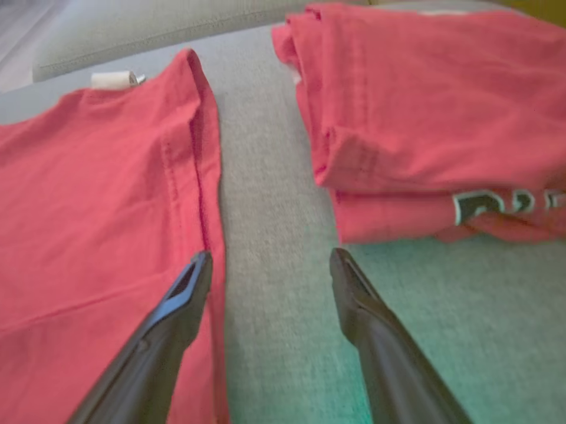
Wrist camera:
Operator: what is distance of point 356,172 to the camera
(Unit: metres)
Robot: Approximately 0.104 m
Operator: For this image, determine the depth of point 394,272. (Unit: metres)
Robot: Approximately 0.120 m
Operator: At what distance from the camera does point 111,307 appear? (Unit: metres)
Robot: Approximately 0.117 m
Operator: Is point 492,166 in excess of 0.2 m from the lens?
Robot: No
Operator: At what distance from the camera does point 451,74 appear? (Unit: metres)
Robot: Approximately 0.129 m
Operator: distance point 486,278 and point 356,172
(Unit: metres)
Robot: Approximately 0.069 m
